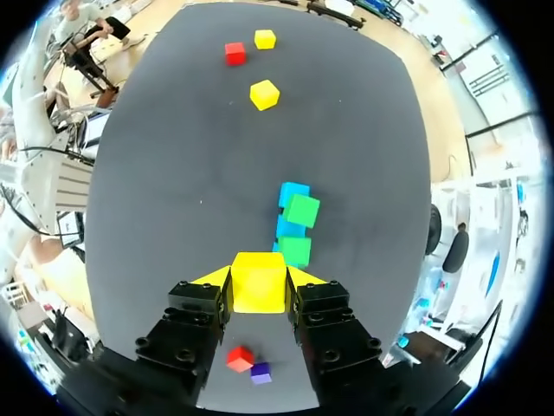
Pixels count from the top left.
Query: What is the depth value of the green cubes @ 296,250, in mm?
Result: The green cubes @ 296,250 sits about 184 mm away.
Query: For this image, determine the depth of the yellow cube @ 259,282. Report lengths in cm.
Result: 9.1 cm from the camera.
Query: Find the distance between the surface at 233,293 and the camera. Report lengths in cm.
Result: Its depth is about 9.1 cm.
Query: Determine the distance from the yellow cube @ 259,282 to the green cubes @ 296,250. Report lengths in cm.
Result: 9.9 cm or so.
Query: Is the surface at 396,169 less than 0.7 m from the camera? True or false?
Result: true
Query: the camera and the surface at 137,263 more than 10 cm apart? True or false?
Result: true
